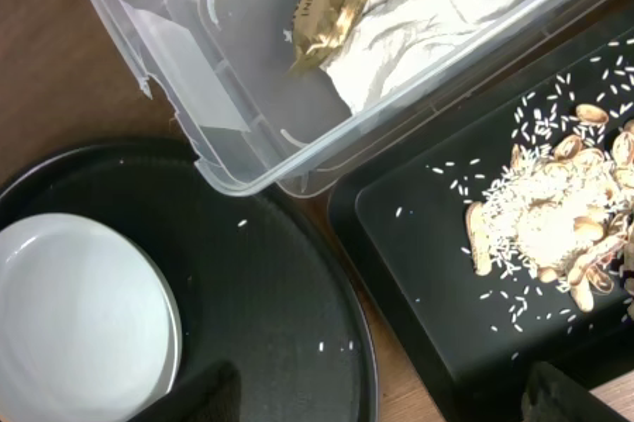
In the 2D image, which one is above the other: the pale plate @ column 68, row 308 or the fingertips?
The pale plate @ column 68, row 308

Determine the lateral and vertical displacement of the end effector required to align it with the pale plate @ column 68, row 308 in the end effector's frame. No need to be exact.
Left by 25 cm, then down by 15 cm

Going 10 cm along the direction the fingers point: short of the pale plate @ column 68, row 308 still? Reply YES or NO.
YES

